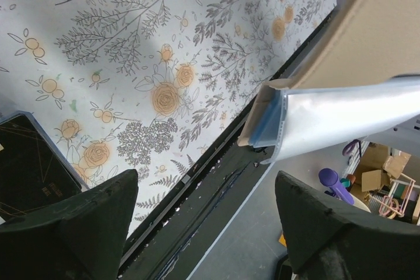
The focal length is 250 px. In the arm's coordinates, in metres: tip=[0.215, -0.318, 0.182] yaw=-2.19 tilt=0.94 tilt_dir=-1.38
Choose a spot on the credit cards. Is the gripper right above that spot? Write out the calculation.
Credit cards: at (9, 169)
Going straight down, the gripper lands at: (97, 131)
Gap right in the image ≈ -0.083 m
Gap up in the image ≈ -0.010 m
Image right, in the arm's axes = (cos(yaw), sin(yaw)) = (cos(-2.19), sin(-2.19)) = (-0.580, -0.814)
Image up, in the arm's axes = (-sin(yaw), cos(yaw)) = (0.814, -0.580)
Move = gap right × image right + gap up × image up = -0.083 × (-0.580, -0.814) + (-0.010) × (0.814, -0.580) = (0.040, 0.073) m
Target = tip + move = (0.215, -0.318) + (0.040, 0.073) = (0.255, -0.245) m
Distance to move = √(0.040² + 0.073²) = 0.083 m
Lined up (within 0.02 m)? 0.083 ≥ 0.02, so no
